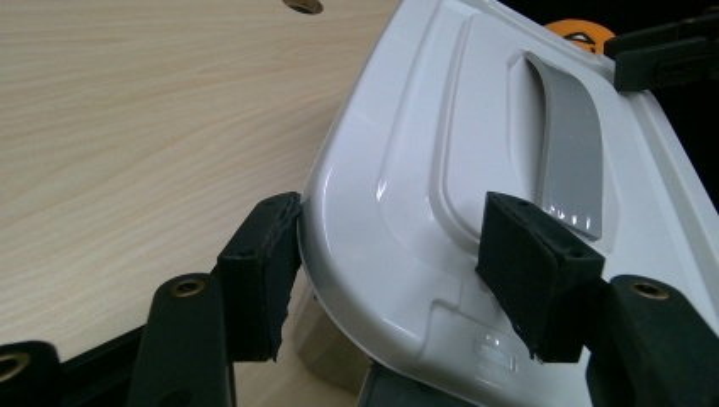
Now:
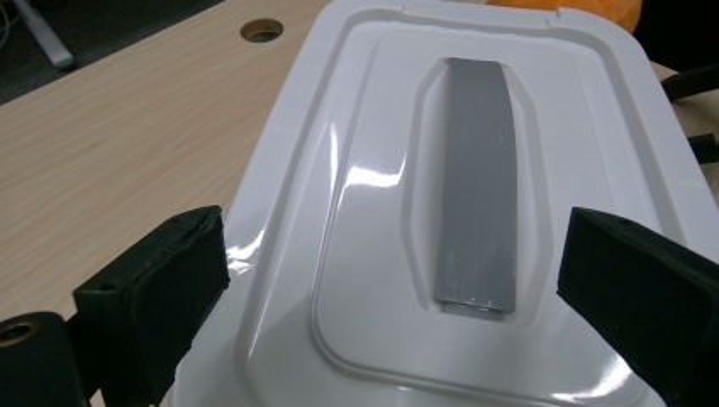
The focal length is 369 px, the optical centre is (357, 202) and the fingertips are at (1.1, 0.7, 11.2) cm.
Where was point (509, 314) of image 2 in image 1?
[598, 240]
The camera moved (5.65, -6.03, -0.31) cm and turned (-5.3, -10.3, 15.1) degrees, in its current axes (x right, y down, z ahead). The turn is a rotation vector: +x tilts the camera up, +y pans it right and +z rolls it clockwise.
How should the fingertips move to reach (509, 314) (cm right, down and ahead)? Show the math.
In image 1: (598, 240)
Lens distortion: small
With the camera's turn undone = (598, 240) rotated by (5.3, 10.3, -15.1) degrees = (704, 126)
Shift in x = 704 - 509 = 195 px
Pixels from centre = 704 - 357 = 347 px
Depth = (focal length * move right - pixels from centre * move ahead) / shift = (369 * 5.65 - 347 * (-0.31)) / 195 = (2084.85 - (-107.57)) / 195 = 2192.42 / 195 = 11.2 cm
Right of the camera = (x - centre x) * depth / focal length = (509 - 357) * 11.2 / 369 = 4.6 cm
Down from the camera = (y - centre y) * depth / focal length = (314 - 202) * 11.2 / 369 = 3.4 cm
Offset = (right, down, depth) - fingertips = (4.6, 3.4, 11.2) - (1.1, 0.7, 11.2) = (3.5, 2.7, 0.0) cm
Between the fingers? no
